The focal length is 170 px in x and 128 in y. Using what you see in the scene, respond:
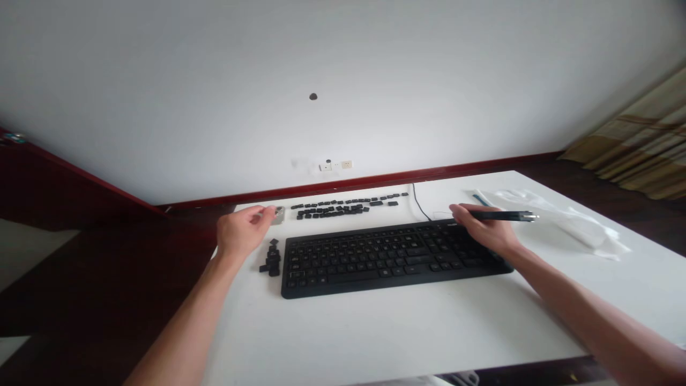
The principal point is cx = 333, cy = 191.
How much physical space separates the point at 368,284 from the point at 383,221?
0.580ft

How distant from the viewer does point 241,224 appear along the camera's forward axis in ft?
0.888

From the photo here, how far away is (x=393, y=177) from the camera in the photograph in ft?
4.584

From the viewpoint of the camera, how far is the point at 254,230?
0.275 m

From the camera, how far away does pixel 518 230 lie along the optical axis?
0.364 metres

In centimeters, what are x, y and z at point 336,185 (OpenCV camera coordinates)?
(2.3, -7.2, 140.8)

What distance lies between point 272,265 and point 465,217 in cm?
40.0

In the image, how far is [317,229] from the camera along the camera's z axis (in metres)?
0.411

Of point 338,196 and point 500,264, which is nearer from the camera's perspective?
point 500,264

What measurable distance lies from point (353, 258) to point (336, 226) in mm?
106

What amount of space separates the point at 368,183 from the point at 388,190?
0.963 meters

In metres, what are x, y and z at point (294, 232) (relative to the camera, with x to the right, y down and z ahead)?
(-0.097, 0.131, 0.413)

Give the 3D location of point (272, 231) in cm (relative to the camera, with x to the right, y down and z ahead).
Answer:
(-15.9, 13.3, 42.8)

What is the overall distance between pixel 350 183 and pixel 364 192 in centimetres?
93.0

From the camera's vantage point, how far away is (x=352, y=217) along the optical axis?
0.434 metres

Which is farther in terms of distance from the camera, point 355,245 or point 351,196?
point 351,196

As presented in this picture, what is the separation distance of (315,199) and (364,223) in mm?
180

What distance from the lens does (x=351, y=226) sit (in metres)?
0.406

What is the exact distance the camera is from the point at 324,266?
1.076ft

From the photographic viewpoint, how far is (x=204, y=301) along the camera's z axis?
232 mm
